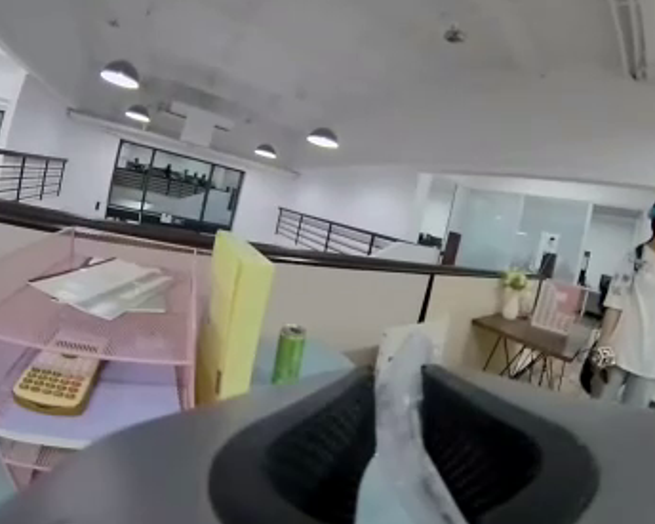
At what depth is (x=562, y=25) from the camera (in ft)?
5.587

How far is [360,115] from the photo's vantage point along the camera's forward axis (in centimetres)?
509.5

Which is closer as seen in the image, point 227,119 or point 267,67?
point 267,67

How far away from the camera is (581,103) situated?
2205mm

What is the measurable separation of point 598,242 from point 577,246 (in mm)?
441

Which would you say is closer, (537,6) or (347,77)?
(537,6)

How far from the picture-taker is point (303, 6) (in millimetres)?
2728

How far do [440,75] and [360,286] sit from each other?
164.18 inches

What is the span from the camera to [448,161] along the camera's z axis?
3.685m

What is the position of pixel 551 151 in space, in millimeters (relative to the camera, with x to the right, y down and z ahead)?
(2599, -1267, 2561)

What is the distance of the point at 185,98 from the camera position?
5236 mm

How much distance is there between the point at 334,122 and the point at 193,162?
3439 millimetres

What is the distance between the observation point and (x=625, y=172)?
1.913m

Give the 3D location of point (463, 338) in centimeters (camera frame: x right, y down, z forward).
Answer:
(77.2, 46.1, 152.9)

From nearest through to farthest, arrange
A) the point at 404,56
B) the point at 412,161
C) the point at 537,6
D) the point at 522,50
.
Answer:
1. the point at 537,6
2. the point at 522,50
3. the point at 404,56
4. the point at 412,161

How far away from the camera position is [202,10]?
287.6cm

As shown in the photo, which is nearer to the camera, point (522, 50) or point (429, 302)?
point (429, 302)

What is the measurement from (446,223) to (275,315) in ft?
15.636

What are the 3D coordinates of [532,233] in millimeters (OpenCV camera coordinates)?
(3615, -441, 4270)

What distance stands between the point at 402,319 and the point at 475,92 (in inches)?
150.06

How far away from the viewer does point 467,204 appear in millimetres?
5020

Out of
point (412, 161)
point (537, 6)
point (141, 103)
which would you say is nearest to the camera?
point (537, 6)

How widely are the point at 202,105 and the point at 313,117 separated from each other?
2409mm
